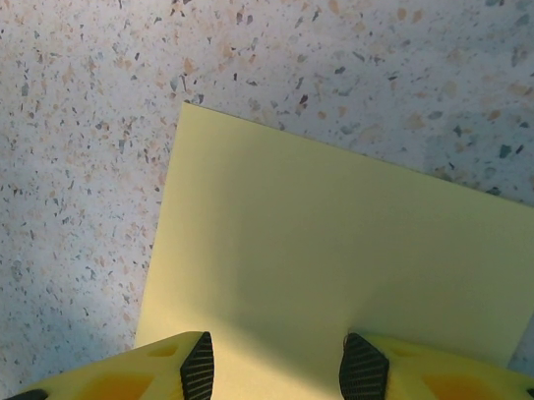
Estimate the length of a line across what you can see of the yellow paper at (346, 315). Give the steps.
Physical span ≈ 9.6 cm
Edge pixels: (152, 257), (505, 363)
Span in the image = √((505 - 152)² + (363 - 257)²) = 369 px
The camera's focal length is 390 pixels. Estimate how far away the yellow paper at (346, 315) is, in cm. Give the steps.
Distance from the camera = focal length · physical span / span in the image = 390 · 9.6 / 369 = 10.1 cm
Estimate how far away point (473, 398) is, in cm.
6.7
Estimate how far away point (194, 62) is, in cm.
10.5
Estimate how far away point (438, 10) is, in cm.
7.6
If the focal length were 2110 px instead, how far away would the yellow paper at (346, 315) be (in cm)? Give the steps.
Distance from the camera = focal length · physical span / span in the image = 2110 · 9.6 / 369 = 54.9 cm
